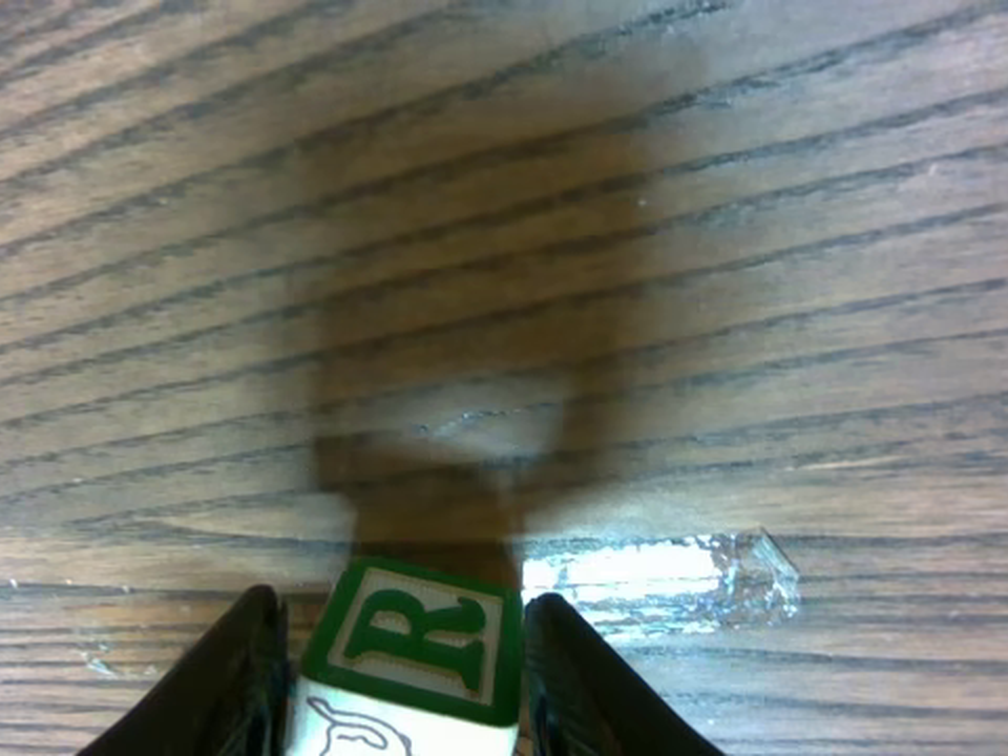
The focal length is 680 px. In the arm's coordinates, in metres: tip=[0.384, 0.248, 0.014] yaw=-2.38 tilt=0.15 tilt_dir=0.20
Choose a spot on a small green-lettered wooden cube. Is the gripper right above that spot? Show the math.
Small green-lettered wooden cube: pixel (408, 689)
Where the gripper would land: (421, 625)
Gap right in the image ≈ 0.001 m
Gap up in the image ≈ 0.004 m
Image right, in the arm's axes = (cos(yaw), sin(yaw)) = (cos(-2.38), sin(-2.38)) = (-0.724, -0.690)
Image up, in the arm's axes = (-sin(yaw), cos(yaw)) = (0.690, -0.724)
Move = gap right * image right + gap up * image up = 0.001 * (-0.724, -0.690) + 0.004 * (0.690, -0.724) = (0.002, -0.004) m
New position = tip + move = (0.384, 0.248) + (0.002, -0.004) = (0.386, 0.244) m
Length of the move = sqrt(0.002^2 + (-0.004)^2) = 0.004 m
Lined up (within 0.02 m)? 0.004 < 0.02, so yes
